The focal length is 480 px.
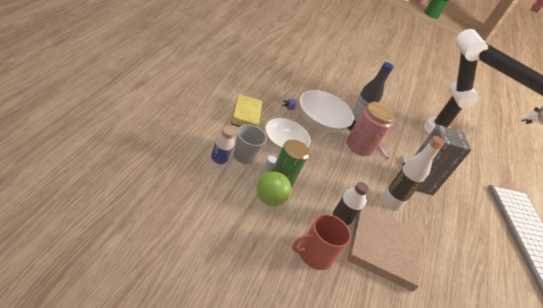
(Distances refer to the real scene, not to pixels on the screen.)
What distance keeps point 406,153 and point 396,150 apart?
3.7cm

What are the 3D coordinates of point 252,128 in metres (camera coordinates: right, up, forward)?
(-0.050, 0.066, 1.236)

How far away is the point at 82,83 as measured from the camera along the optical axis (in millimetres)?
1253

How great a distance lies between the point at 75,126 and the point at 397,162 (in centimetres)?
90.8

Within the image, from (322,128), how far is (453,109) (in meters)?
0.47

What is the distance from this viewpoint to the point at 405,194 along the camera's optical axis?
1255 mm

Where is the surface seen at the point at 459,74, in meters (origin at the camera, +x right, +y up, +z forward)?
(0.562, 0.238, 1.484)

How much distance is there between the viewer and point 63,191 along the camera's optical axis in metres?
0.99

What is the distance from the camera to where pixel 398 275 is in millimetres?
1104

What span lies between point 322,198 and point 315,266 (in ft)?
0.73

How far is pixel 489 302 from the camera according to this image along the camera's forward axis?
1.18 m

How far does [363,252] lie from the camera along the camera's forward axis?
111.8 cm

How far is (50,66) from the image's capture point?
126.1cm

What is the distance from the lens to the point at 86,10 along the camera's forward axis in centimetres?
150.5

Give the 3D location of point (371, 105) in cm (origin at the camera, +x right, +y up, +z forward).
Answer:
(27.8, 13.4, 136.5)

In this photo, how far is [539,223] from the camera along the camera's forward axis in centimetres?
144.0
